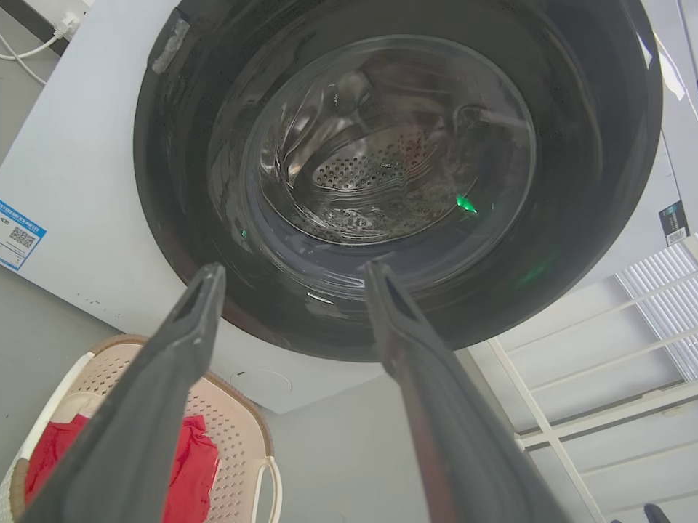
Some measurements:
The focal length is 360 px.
- If I'm looking through this camera, how far away is pixel 496,118? No need to be exact.
- 36 cm.
- If I'm looking through this camera, how far away is the basket at 236,436? No need to be exact.
- 54 cm.
- If I'm looking through this camera, how far away is pixel 16,275? No need to be exact.
- 48 cm.
